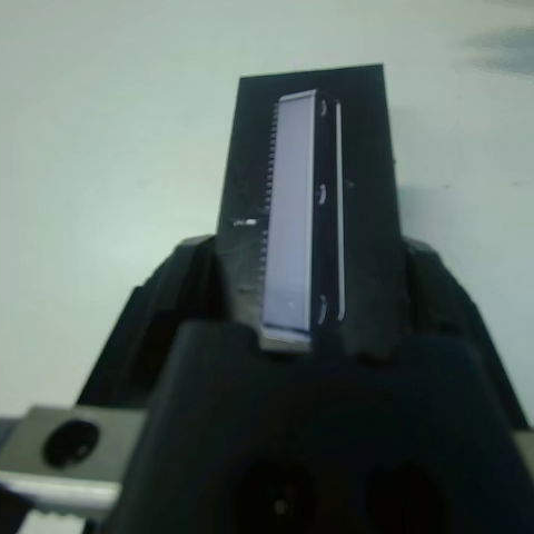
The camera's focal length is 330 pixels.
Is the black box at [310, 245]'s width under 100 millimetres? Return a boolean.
True
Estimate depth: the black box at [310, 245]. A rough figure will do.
0.10 metres
